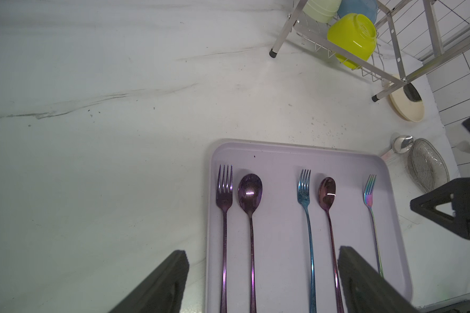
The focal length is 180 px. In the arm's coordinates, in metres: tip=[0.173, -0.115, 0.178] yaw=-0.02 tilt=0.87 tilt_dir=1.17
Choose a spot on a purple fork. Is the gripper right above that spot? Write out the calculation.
Purple fork: pixel (224, 193)
Going straight down, the gripper lands at: (201, 231)
Error right in the picture ≈ 0.028 m
Error up in the picture ≈ 0.048 m
Picture right, in the arm's axes = (cos(yaw), sin(yaw)) = (cos(-0.02), sin(-0.02)) = (1.000, -0.020)
Picture up, in the arm's axes = (-sin(yaw), cos(yaw)) = (0.020, 1.000)
Move = error right · picture right + error up · picture up = 0.028 · (1.000, -0.020) + 0.048 · (0.020, 1.000) = (0.029, 0.047) m
Target = tip + move = (0.173, -0.115) + (0.029, 0.047) = (0.202, -0.068) m
Length of the move = √(0.029² + 0.047²) = 0.055 m
Lined up (within 0.02 m)? 0.055 ≥ 0.02, so no
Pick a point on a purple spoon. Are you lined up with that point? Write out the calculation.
Purple spoon: pixel (249, 190)
Going straight down, the gripper lands at: (201, 231)
Error right in the picture ≈ 0.062 m
Error up in the picture ≈ 0.051 m
Picture right, in the arm's axes = (cos(yaw), sin(yaw)) = (cos(-0.02), sin(-0.02)) = (1.000, -0.020)
Picture up, in the arm's axes = (-sin(yaw), cos(yaw)) = (0.020, 1.000)
Move = error right · picture right + error up · picture up = 0.062 · (1.000, -0.020) + 0.051 · (0.020, 1.000) = (0.063, 0.050) m
Target = tip + move = (0.173, -0.115) + (0.063, 0.050) = (0.236, -0.065) m
Length of the move = √(0.063² + 0.050²) = 0.080 m
Lined up (within 0.02 m)? 0.080 ≥ 0.02, so no
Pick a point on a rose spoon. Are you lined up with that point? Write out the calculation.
Rose spoon: pixel (327, 192)
Going straight down, the gripper lands at: (201, 231)
Error right in the picture ≈ 0.206 m
Error up in the picture ≈ 0.056 m
Picture right, in the arm's axes = (cos(yaw), sin(yaw)) = (cos(-0.02), sin(-0.02)) = (1.000, -0.020)
Picture up, in the arm's axes = (-sin(yaw), cos(yaw)) = (0.020, 1.000)
Move = error right · picture right + error up · picture up = 0.206 · (1.000, -0.020) + 0.056 · (0.020, 1.000) = (0.207, 0.052) m
Target = tip + move = (0.173, -0.115) + (0.207, 0.052) = (0.380, -0.063) m
Length of the move = √(0.207² + 0.052²) = 0.213 m
Lined up (within 0.02 m)? 0.213 ≥ 0.02, so no
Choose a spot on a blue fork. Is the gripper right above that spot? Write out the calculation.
Blue fork: pixel (304, 193)
Going straight down, the gripper lands at: (201, 231)
Error right in the picture ≈ 0.169 m
Error up in the picture ≈ 0.053 m
Picture right, in the arm's axes = (cos(yaw), sin(yaw)) = (cos(-0.02), sin(-0.02)) = (1.000, -0.020)
Picture up, in the arm's axes = (-sin(yaw), cos(yaw)) = (0.020, 1.000)
Move = error right · picture right + error up · picture up = 0.169 · (1.000, -0.020) + 0.053 · (0.020, 1.000) = (0.170, 0.050) m
Target = tip + move = (0.173, -0.115) + (0.170, 0.050) = (0.343, -0.065) m
Length of the move = √(0.170² + 0.050²) = 0.177 m
Lined up (within 0.02 m)? 0.177 ≥ 0.02, so no
